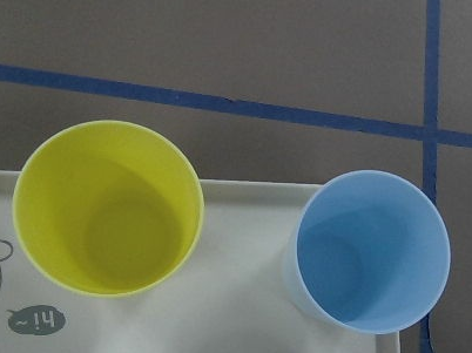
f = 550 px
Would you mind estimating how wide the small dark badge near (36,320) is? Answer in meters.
Something like 0.016 meters.
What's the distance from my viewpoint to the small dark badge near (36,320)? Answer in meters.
That's 0.294 meters.
